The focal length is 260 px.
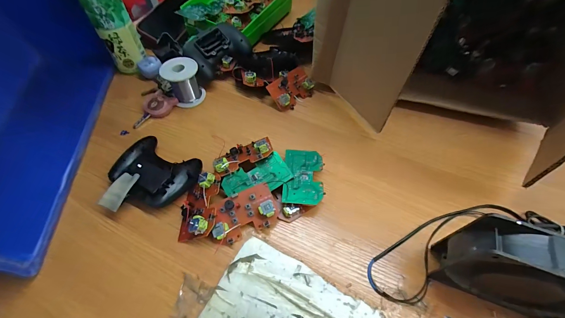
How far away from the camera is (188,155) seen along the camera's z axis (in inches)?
15.62

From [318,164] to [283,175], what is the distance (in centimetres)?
5.7

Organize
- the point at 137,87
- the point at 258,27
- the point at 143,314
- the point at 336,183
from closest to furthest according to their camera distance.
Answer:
the point at 143,314 < the point at 336,183 < the point at 137,87 < the point at 258,27

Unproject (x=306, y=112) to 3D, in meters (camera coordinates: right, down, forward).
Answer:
(0.044, -0.086, 0.476)

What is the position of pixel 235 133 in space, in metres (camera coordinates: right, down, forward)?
(-0.078, -0.042, 0.430)

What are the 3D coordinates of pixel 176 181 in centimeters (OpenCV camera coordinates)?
(-15.4, 3.2, 37.5)

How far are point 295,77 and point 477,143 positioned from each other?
33.4cm

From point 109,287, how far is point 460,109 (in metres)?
0.60

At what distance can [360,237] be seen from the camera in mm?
341

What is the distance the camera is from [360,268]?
1.043 feet

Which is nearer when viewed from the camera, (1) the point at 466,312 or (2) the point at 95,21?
(1) the point at 466,312

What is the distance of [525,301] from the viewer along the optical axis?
0.28m

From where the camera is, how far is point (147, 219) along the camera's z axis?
34.9cm

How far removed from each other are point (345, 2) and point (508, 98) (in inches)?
13.54

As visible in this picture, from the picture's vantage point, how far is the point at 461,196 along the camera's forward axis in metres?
0.37

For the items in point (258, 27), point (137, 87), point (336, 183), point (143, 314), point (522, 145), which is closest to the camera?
point (143, 314)

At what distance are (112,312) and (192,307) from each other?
86mm

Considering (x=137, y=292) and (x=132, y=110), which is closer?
(x=137, y=292)

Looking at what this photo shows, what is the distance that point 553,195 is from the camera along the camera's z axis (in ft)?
1.25

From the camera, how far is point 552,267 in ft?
0.69

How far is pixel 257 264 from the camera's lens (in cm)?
31.7

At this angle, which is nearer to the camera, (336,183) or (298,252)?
(298,252)

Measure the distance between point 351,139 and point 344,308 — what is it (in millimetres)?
255
